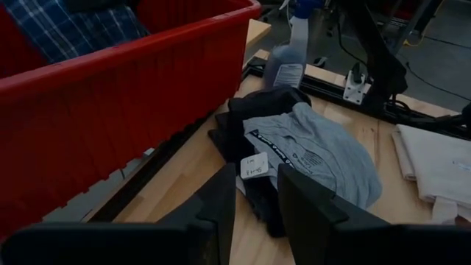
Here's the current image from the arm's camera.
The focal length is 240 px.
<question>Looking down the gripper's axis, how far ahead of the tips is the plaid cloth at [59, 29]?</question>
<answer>Around 31.4 cm forward.</answer>
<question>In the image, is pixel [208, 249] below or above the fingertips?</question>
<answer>In the image, pixel [208, 249] is below the fingertips.</answer>
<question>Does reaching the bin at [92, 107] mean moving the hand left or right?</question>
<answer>Left, as far as I can tell.</answer>
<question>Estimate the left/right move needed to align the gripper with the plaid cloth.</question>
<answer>Something like 29.5 cm to the left.</answer>
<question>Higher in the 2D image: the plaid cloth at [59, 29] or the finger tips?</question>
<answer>In the 2D image, the plaid cloth at [59, 29] appears higher than the finger tips.</answer>
